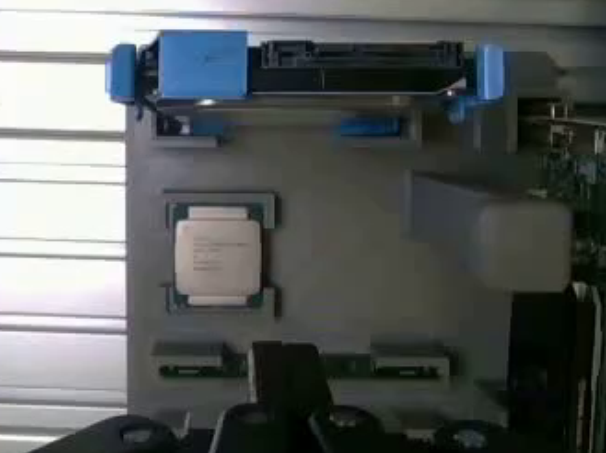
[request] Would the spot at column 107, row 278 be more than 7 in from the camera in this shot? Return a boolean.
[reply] True
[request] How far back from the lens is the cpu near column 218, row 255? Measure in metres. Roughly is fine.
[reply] 0.36 m.
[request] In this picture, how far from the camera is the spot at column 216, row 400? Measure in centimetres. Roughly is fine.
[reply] 37 cm.
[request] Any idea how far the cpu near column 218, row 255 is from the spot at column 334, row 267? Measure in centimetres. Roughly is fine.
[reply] 6 cm.
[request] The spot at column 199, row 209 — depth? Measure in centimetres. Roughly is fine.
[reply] 35 cm.
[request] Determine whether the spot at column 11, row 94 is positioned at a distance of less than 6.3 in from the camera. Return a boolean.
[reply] False
